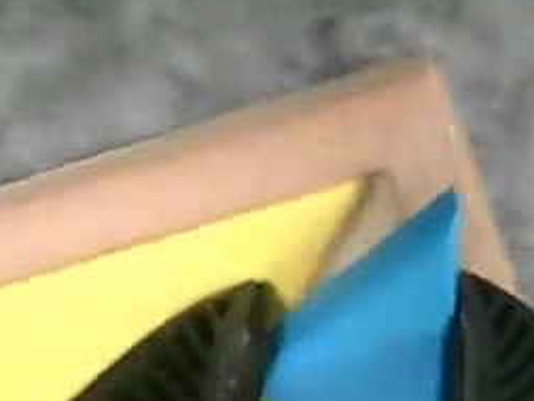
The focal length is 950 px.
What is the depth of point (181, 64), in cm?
11.9
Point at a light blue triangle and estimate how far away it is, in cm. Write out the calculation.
Position in the image: (357, 374)
Edge pixels: (278, 351), (441, 361)
Apparent size = sqrt((441 - 278)^2 + (361 - 351)^2) = 163 px
Physical size ≈ 2.0 cm
Distance = focal length * physical size / apparent size = 950 * 2.0 / 163 = 11.7 cm
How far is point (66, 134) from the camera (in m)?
0.12
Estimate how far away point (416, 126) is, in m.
0.12
